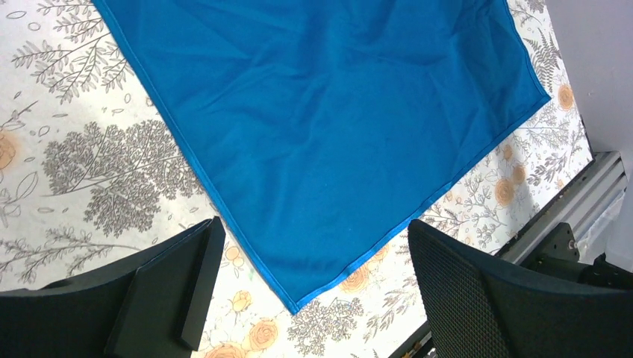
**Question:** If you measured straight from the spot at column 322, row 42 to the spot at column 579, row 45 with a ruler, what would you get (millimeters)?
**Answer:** 465 millimeters

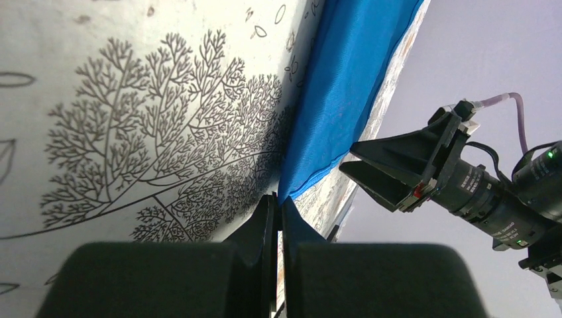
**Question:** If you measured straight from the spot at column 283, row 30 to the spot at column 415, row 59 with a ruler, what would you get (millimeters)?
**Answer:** 654 millimeters

